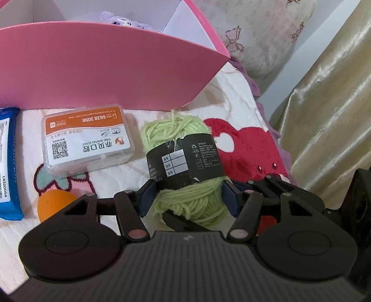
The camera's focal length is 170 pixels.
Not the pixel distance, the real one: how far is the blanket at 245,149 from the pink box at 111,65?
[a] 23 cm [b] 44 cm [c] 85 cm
[a]
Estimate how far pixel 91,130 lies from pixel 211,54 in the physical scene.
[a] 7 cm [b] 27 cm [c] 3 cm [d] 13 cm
[d]
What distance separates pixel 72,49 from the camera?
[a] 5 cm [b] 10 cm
[b]
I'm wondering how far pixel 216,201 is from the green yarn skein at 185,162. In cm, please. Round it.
4 cm.
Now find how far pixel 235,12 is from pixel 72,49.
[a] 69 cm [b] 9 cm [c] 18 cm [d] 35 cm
[d]
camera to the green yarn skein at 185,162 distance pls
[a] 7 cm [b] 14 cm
[b]
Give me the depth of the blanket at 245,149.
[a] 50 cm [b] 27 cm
[b]
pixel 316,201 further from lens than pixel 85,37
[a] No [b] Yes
[b]
